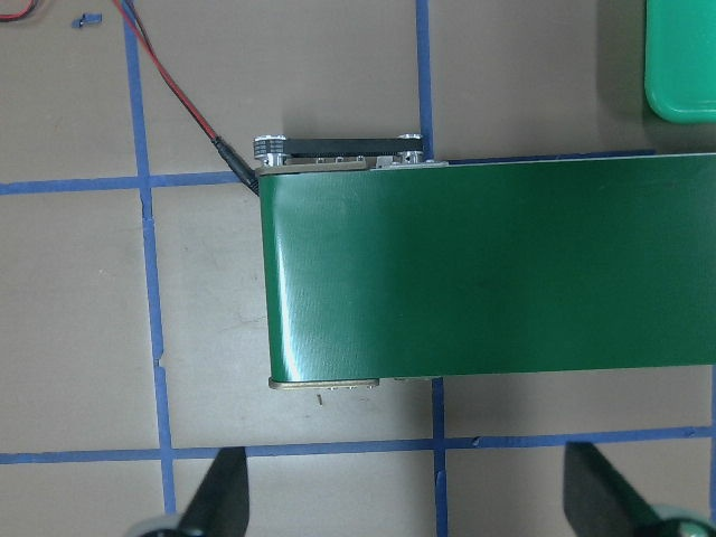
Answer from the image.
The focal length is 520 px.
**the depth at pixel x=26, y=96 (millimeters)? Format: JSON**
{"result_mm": 430}

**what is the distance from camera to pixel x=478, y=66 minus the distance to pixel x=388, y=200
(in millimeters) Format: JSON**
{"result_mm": 60}

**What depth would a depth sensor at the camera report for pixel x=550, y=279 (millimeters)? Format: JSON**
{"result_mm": 365}

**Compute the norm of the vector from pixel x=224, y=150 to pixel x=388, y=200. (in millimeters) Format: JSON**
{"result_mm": 155}

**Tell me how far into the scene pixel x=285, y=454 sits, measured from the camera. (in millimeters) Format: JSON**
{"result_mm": 456}

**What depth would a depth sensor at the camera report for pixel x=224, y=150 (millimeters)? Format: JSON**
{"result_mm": 427}

